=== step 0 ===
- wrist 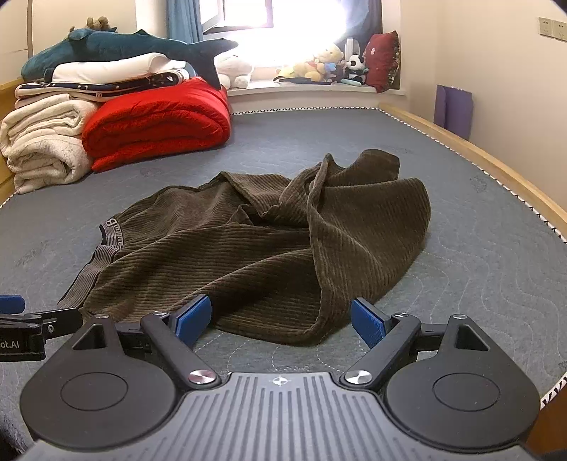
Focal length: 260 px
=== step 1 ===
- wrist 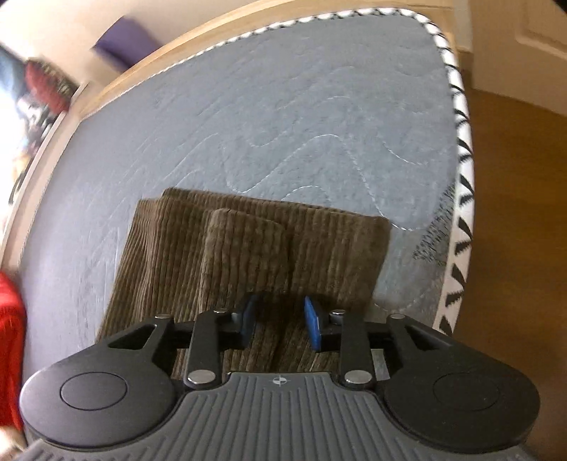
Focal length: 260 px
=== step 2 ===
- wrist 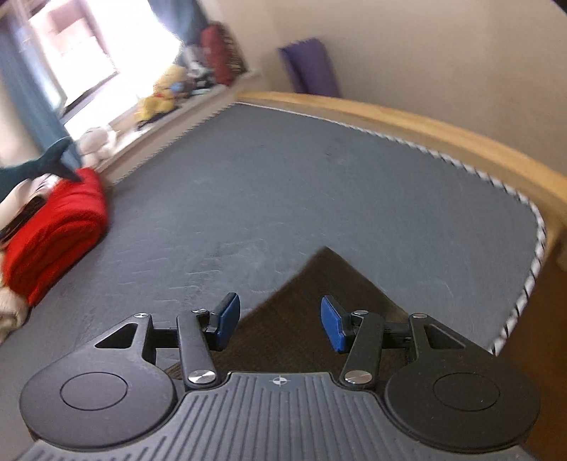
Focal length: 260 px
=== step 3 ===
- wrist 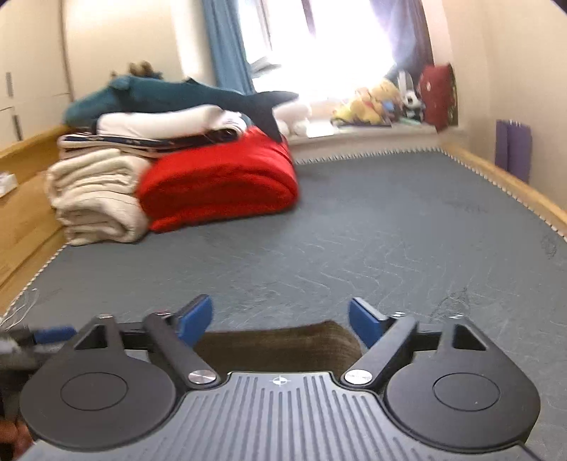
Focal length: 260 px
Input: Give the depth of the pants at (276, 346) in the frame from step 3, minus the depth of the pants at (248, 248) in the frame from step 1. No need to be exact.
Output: 22 cm
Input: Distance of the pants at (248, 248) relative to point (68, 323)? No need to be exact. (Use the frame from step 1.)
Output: 44 cm
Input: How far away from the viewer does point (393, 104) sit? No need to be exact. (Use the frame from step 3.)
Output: 132 cm
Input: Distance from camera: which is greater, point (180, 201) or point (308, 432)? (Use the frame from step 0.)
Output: point (180, 201)
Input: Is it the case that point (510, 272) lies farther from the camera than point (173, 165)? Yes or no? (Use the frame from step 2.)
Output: no
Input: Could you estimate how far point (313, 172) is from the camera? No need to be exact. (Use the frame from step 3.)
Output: 121 cm
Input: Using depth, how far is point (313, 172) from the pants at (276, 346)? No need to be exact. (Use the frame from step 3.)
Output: 98 cm
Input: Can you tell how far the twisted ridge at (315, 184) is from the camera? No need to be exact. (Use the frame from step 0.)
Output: 47 cm
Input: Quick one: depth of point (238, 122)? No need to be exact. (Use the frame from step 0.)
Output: 119 cm
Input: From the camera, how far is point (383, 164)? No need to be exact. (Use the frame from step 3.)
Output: 116 cm
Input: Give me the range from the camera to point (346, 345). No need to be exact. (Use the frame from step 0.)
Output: 29 cm
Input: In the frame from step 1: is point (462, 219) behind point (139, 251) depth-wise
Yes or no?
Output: no
